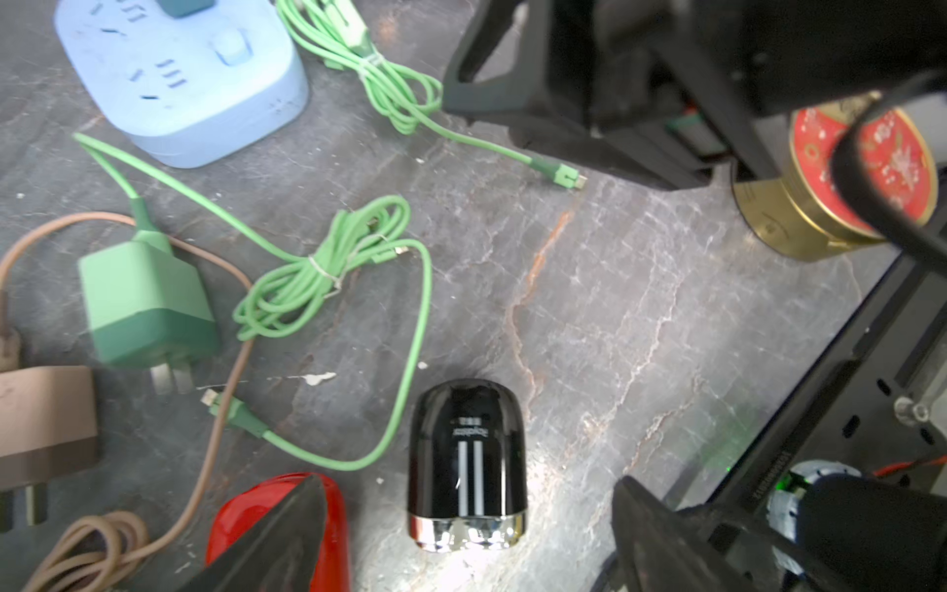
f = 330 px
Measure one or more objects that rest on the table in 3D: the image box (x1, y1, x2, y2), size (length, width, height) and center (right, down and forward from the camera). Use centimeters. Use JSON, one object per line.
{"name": "green charger", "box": [78, 198, 220, 368], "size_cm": [8.1, 2.9, 4.2], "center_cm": [-15.0, -0.8, 15.6]}
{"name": "green cable", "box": [73, 133, 432, 471], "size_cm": [17.2, 13.2, 3.6], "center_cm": [-11.0, 0.6, 16.1]}

